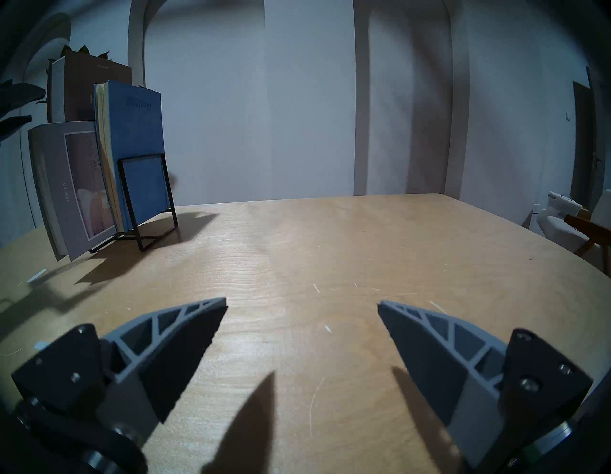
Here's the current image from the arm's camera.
The z-distance from the camera to the spot at pixel x=200, y=386 is 5.6 in.
Out of the thin blue book at x=139, y=148 and the spot at pixel x=415, y=149, closest to the camera is the thin blue book at x=139, y=148.
Along the camera's viewing axis, the spot at pixel x=339, y=345 is 6.8 in out.
Compared with the spot at pixel x=402, y=38, the spot at pixel x=445, y=161 is farther from the lens by 12.6 in.
